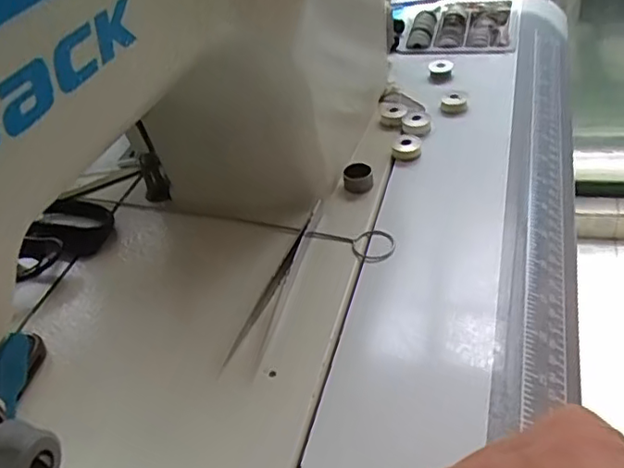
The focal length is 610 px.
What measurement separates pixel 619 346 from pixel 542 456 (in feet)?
4.635

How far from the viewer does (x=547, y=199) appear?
38.0 centimetres

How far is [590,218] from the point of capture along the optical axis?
1386 mm

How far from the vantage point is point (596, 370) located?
4.740ft

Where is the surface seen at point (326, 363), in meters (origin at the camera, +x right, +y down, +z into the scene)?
(0.007, 0.063, 0.299)

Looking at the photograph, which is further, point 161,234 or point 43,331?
point 161,234

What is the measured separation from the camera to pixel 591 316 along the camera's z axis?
1441mm

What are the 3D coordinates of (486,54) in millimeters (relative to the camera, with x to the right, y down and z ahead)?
(145, -150, 509)

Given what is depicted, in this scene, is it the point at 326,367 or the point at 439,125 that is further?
the point at 439,125

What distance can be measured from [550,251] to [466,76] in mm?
195

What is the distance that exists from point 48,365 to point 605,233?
133.1 cm

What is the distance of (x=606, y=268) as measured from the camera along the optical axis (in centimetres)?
140.0

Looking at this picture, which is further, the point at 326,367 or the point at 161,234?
the point at 161,234

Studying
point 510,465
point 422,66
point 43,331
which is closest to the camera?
point 510,465

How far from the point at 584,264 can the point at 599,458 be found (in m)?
1.344

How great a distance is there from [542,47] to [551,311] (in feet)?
0.939

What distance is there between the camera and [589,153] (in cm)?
146.7

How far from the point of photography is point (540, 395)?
277mm

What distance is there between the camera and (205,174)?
0.386 metres

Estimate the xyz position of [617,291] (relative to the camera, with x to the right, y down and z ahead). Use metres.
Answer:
(0.703, 0.133, 1.412)

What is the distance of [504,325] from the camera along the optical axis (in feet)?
0.986

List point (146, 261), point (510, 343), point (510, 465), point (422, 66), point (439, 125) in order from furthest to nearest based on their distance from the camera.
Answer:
point (422, 66) > point (439, 125) > point (146, 261) > point (510, 343) > point (510, 465)

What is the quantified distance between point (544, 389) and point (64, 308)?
263 millimetres
